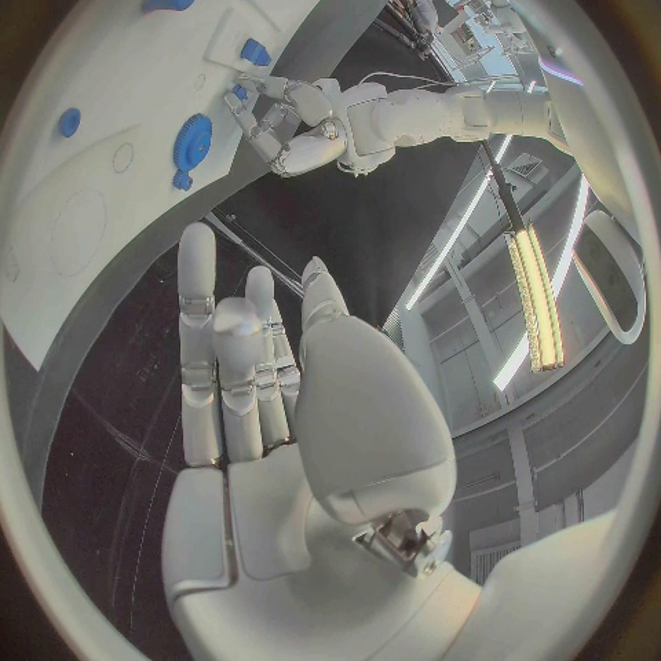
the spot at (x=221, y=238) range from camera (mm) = 795
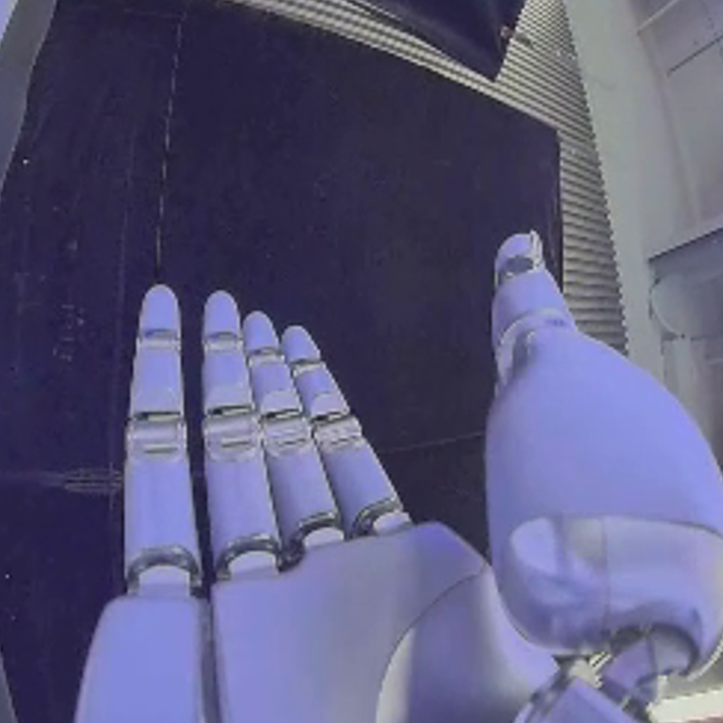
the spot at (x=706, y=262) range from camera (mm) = 1481
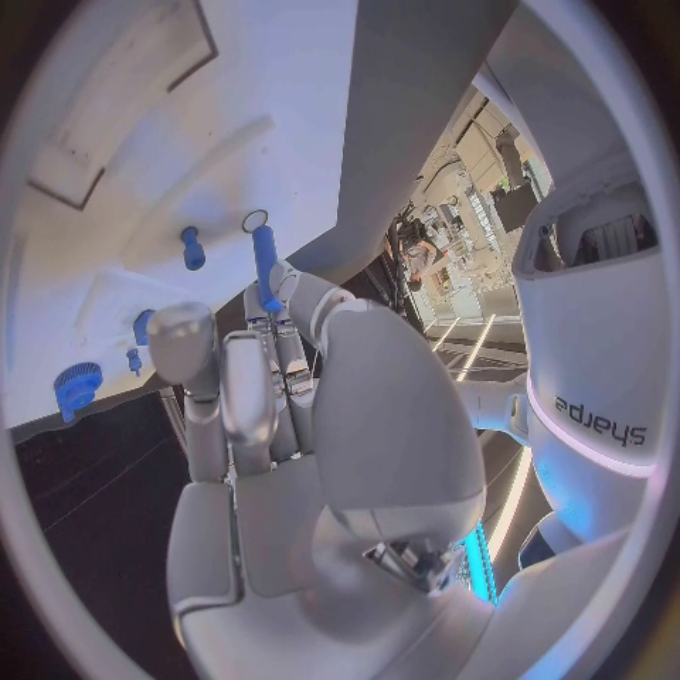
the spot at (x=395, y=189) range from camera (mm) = 234
